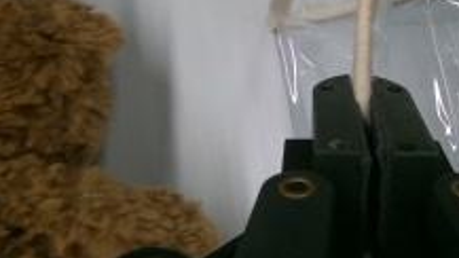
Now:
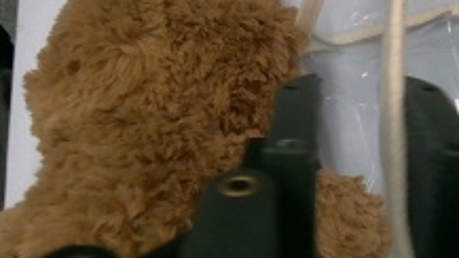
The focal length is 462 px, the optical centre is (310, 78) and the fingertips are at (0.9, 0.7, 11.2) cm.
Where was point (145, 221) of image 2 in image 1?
out of view
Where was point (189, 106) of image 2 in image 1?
out of view
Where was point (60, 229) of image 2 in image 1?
out of view
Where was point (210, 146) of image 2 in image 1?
out of view
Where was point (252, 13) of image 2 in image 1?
[36, 27]
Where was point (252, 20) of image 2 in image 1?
[34, 35]
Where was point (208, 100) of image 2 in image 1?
out of view
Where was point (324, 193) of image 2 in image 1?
[95, 216]
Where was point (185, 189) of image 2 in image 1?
out of view
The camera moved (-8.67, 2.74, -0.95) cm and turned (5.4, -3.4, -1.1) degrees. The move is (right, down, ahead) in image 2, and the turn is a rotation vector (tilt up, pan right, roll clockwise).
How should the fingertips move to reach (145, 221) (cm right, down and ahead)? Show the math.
In image 1: out of view, so can't triangulate
Depth by eye ~ 16.3 cm
Right of the camera = (x - centre x) * depth / focal length = (145 - 310) * 16.3 / 462 = -5.8 cm
Down from the camera = (y - centre y) * depth / focal length = (221 - 78) * 16.3 / 462 = 5.0 cm
Offset = (right, down, depth) - fingertips = (-5.8, 5.0, 16.3) - (0.9, 0.7, 11.2) = (-6.7, 4.3, 5.1) cm
Is that point where the fingertips would close? no
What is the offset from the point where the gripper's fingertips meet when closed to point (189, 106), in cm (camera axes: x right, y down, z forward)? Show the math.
In image 1: out of view, so can't triangulate
Depth by eye ~ 19.6 cm
Right of the camera = (x - centre x) * depth / focal length = (189 - 310) * 19.6 / 462 = -5.1 cm
Down from the camera = (y - centre y) * depth / focal length = (106 - 78) * 19.6 / 462 = 1.2 cm
Offset = (right, down, depth) - fingertips = (-5.1, 1.2, 19.6) - (0.9, 0.7, 11.2) = (-6.0, 0.5, 8.4) cm
Is that point where the fingertips would close? no
